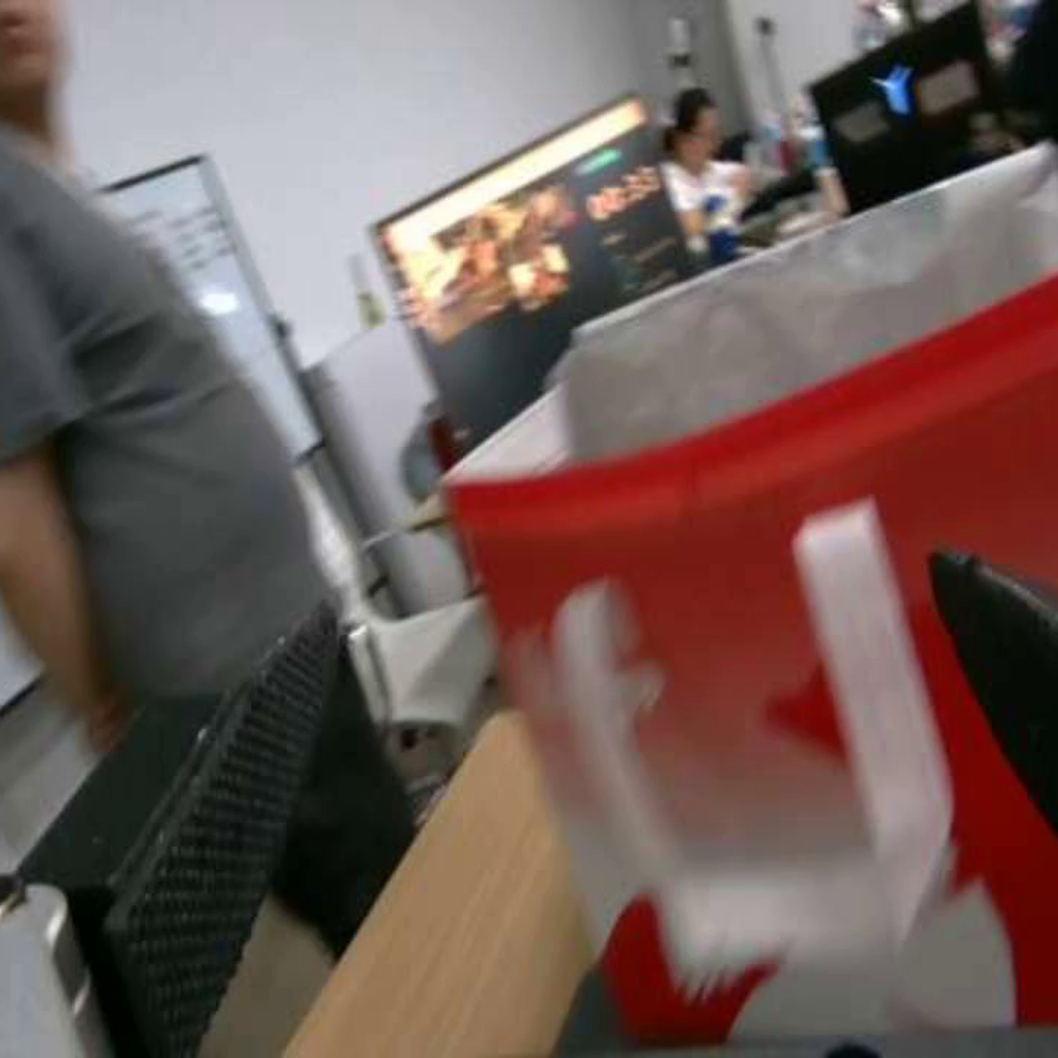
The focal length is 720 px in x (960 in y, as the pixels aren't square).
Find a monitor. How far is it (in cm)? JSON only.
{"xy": [562, 232], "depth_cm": 140.3}
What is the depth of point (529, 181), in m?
1.380
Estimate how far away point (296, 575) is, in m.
0.972
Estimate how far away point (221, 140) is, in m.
2.649
